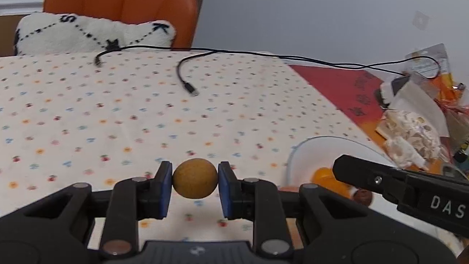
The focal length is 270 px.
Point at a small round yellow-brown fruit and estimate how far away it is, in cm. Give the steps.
Position in the image: (196, 175)
Endpoints: (195, 158), (195, 199)
Size in the image = 199 − 158 = 41 px
Real size ≈ 2.4 cm
Distance from the camera = focal length × real size ÷ size in the image = 270 × 2.4 ÷ 41 = 15.8 cm
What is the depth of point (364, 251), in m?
0.051
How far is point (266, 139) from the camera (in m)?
0.332
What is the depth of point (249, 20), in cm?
137.3
